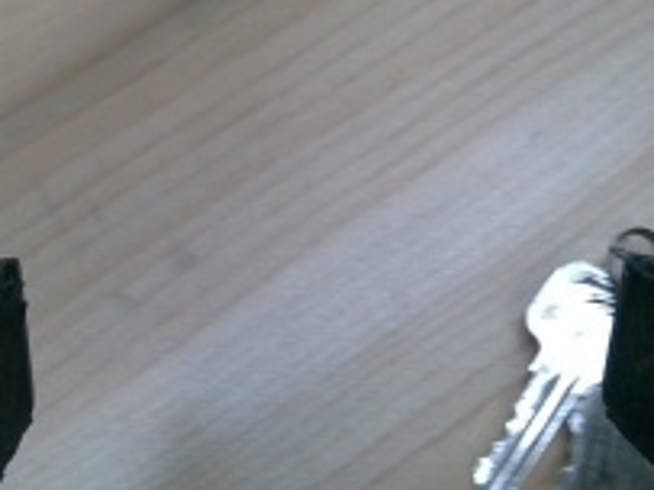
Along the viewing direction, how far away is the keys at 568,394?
146 mm.
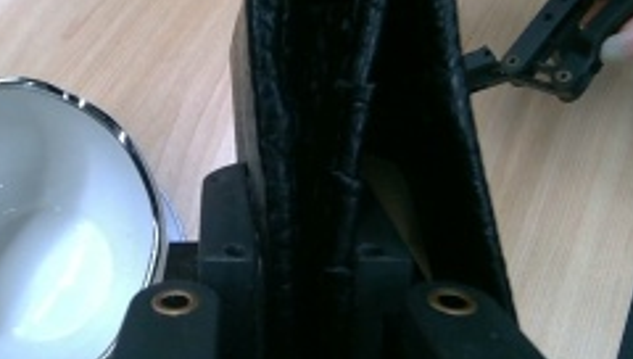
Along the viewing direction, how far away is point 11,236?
271 mm.
